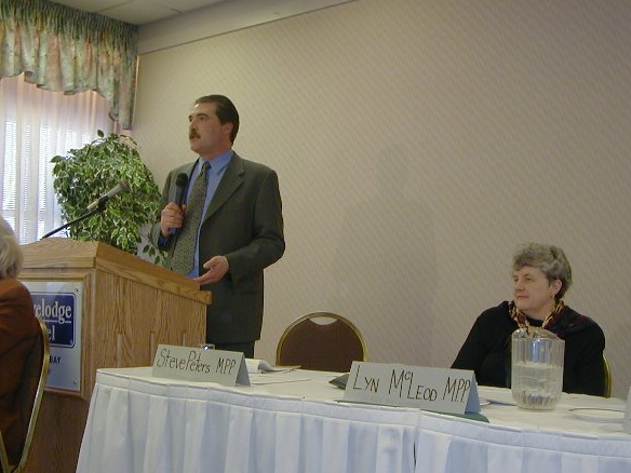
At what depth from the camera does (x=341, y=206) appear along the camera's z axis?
171 inches

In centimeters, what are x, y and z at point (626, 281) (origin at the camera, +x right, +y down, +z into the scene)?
(129, 19, 336)

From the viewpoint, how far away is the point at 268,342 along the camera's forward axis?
4.70 m

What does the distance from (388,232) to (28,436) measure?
2416mm

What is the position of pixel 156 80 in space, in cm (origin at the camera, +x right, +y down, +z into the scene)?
(-107, -105, 545)

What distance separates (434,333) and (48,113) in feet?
9.54

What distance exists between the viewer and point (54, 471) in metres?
2.19

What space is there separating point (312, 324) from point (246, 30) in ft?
7.98

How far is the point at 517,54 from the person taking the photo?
12.3 feet

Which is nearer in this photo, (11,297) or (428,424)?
(428,424)

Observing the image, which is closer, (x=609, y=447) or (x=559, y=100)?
(x=609, y=447)

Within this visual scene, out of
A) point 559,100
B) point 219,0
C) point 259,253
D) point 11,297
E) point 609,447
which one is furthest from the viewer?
point 219,0

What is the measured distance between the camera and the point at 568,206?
3.54 m

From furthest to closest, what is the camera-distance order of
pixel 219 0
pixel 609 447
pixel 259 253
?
pixel 219 0 > pixel 259 253 > pixel 609 447

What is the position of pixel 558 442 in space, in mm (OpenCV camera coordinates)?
(370, 314, 1242)

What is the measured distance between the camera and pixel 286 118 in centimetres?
465

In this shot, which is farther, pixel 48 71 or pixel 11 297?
pixel 48 71

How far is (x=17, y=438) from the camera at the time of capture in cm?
214

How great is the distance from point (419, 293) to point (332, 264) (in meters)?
0.59

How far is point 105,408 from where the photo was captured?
184 cm

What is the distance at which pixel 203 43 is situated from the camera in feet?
16.9

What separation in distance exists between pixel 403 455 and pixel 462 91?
2.79m

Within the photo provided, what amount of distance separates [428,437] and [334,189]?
10.2 ft
